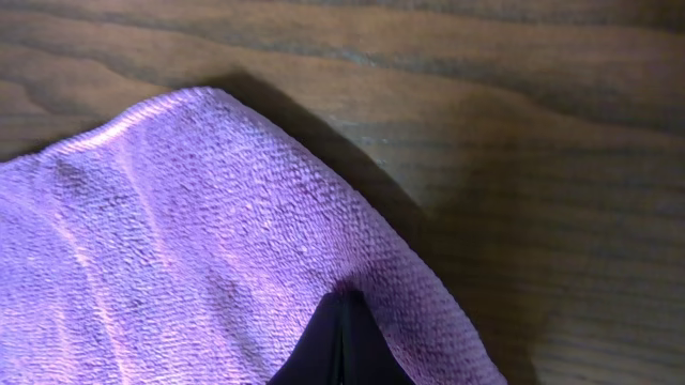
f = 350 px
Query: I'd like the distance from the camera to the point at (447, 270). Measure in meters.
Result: From the lens, the point at (447, 270) is about 0.093 meters away.
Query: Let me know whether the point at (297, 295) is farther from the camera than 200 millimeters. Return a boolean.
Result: False
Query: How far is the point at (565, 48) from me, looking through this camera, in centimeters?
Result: The depth of the point at (565, 48) is 7.9 centimeters.
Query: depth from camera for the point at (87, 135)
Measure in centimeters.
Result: From the viewpoint of this photo, the point at (87, 135) is 12.3 centimeters away.
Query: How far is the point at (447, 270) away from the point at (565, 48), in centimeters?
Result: Straight-line distance, the point at (447, 270) to the point at (565, 48): 6.0 centimeters.
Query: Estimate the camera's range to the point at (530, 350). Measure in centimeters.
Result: The distance from the camera to the point at (530, 350) is 8.8 centimeters.
